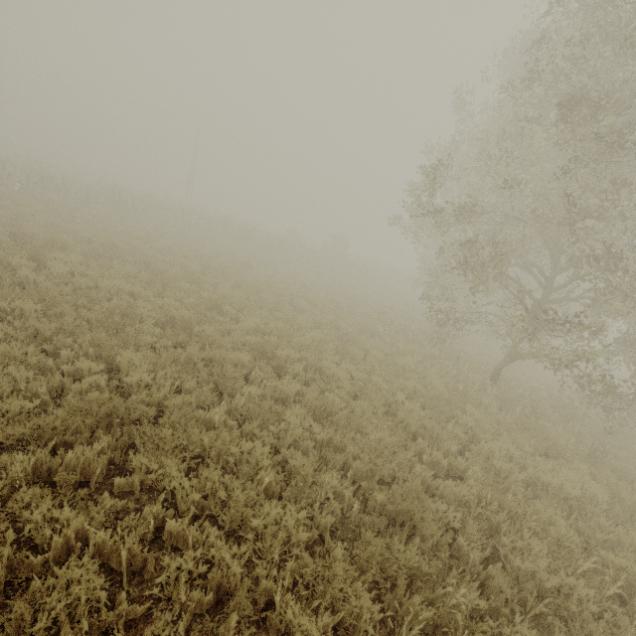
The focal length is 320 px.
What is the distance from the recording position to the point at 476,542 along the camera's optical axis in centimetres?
475

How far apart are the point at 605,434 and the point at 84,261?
1814 cm

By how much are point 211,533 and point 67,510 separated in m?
1.42

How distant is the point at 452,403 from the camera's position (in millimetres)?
8867

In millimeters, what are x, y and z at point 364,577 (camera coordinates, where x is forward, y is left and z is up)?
(3275, -476, -2677)

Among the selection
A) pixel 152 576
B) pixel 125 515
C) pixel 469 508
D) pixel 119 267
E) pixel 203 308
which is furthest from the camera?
pixel 119 267

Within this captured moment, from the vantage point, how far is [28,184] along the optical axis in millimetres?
19094

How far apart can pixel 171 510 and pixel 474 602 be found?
358 cm

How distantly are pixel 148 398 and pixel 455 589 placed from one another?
4.93 m

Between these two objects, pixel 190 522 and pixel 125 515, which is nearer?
pixel 125 515

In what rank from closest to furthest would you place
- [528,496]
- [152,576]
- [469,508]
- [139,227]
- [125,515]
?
[152,576] < [125,515] < [469,508] < [528,496] < [139,227]

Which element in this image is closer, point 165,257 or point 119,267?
point 119,267

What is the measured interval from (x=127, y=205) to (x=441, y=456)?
1034 inches

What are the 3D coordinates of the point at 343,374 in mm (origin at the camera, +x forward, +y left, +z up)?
(7832, -624, -1383)

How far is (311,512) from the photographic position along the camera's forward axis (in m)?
4.09

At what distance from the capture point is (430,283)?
1770cm

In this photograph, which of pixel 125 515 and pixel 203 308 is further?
pixel 203 308

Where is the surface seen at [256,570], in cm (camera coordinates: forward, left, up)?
(345, 66, -274)

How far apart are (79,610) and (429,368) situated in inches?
387

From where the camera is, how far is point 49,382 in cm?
485

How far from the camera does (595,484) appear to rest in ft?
23.0

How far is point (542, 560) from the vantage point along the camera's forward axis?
4.15 m

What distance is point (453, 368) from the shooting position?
35.5 ft
